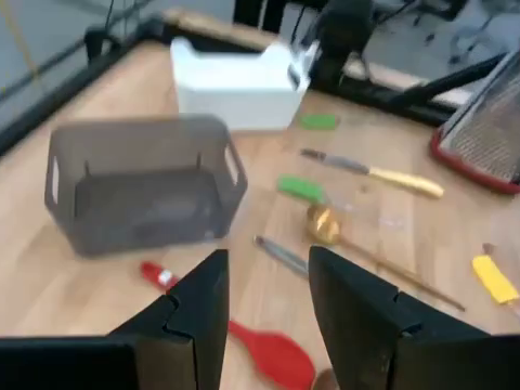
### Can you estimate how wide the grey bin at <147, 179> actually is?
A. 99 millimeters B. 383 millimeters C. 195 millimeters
C

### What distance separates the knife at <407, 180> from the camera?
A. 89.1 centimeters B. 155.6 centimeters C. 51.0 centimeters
C

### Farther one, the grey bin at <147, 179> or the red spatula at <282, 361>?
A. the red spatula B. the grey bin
B

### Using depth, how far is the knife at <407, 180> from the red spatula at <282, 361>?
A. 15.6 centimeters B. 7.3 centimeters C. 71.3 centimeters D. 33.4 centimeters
D

